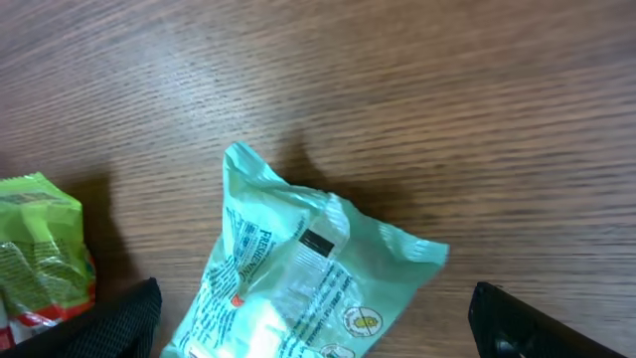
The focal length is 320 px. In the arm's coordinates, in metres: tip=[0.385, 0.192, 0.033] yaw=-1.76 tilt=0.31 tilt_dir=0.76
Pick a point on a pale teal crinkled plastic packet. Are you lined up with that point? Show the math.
Pale teal crinkled plastic packet: pixel (297, 278)
Spot straight below the gripper: (316, 291)
Gap right in the picture: about -0.007 m
Gap up in the picture: about 0.003 m
Picture right, in the arm's axes = (cos(yaw), sin(yaw)) = (cos(-1.76), sin(-1.76)) = (-0.188, -0.982)
Picture up, in the arm's axes = (-sin(yaw), cos(yaw)) = (0.982, -0.188)
Move = gap right * picture right + gap up * picture up = -0.007 * (-0.188, -0.982) + 0.003 * (0.982, -0.188) = (0.004, 0.006) m
Target = tip + move = (0.385, 0.192) + (0.004, 0.006) = (0.389, 0.198) m
Length of the move = sqrt(0.004^2 + 0.006^2) = 0.007 m
Lined up (within 0.02 m)? 0.007 < 0.02, so yes
